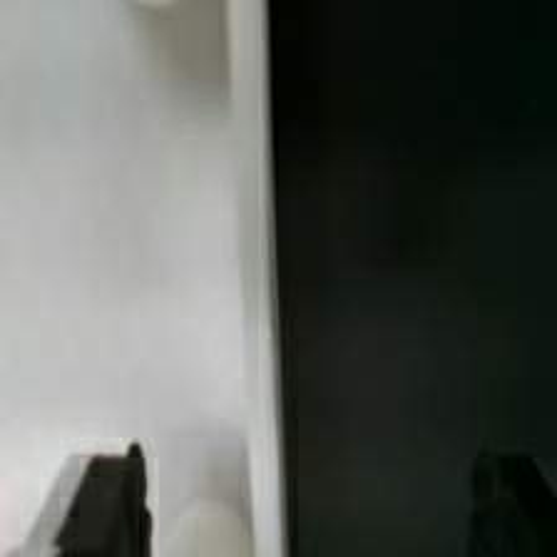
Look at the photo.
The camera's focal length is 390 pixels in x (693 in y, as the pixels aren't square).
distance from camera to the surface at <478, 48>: 4.0 inches.
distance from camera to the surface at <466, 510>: 5.1 inches.
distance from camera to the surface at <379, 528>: 5.2 inches.
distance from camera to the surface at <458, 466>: 5.0 inches.
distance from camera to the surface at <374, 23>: 4.0 inches.
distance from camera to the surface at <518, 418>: 4.9 inches.
